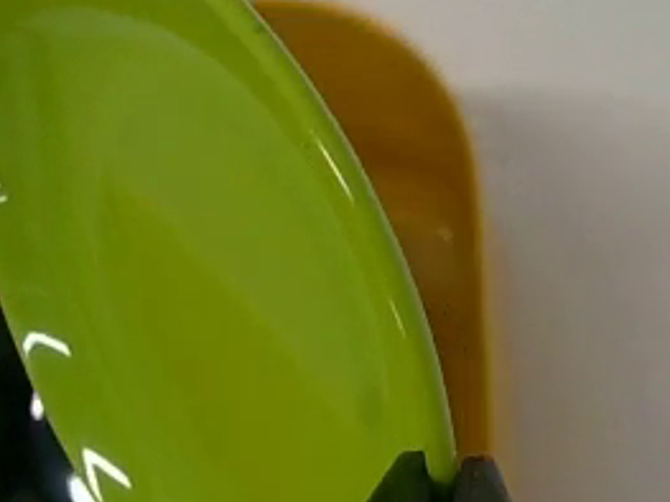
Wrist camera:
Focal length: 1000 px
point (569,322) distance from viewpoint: 13 in
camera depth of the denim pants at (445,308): No denim pants in this image
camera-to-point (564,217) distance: 13 in
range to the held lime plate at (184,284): 8 in
